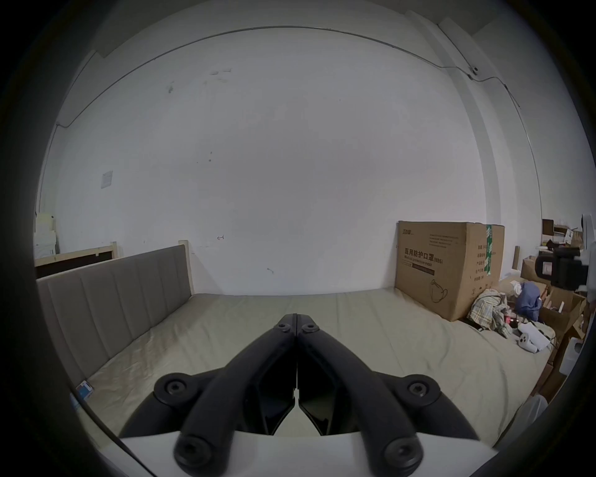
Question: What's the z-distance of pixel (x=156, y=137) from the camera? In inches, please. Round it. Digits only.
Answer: 31

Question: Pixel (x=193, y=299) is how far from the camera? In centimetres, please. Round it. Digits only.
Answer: 101

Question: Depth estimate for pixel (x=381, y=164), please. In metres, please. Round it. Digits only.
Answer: 0.96

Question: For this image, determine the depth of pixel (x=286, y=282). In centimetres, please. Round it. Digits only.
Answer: 110

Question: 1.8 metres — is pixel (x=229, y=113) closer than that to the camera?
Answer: Yes.

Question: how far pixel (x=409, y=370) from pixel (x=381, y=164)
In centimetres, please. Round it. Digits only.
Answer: 108

